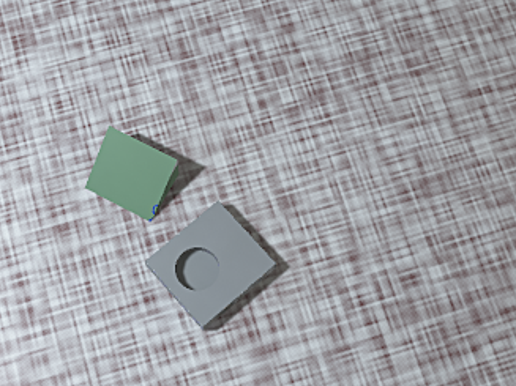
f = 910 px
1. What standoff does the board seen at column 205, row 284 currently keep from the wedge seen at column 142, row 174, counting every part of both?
2.3 cm
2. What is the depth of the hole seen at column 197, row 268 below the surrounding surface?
0.9 cm
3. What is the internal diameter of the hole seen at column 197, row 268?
3.1 cm
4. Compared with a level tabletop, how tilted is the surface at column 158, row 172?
35 deg
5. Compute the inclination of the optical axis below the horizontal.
72 deg
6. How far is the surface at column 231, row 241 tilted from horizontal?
0 deg
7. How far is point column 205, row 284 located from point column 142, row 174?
9.1 cm
